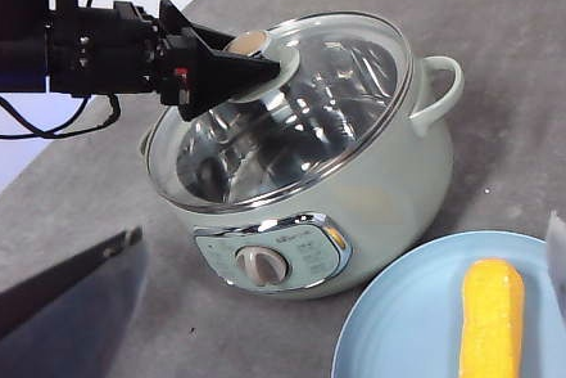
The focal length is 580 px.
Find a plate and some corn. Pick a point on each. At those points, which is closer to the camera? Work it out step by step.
Plate: at (393, 365), depth ≈ 41.5 cm
Corn: at (492, 345), depth ≈ 36.4 cm
Compare the depths: 36.4 < 41.5
Closer to the camera: corn
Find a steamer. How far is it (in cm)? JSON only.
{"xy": [354, 172], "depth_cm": 40.3}
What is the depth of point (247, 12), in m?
0.98
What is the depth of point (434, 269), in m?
0.45
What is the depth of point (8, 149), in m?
1.38
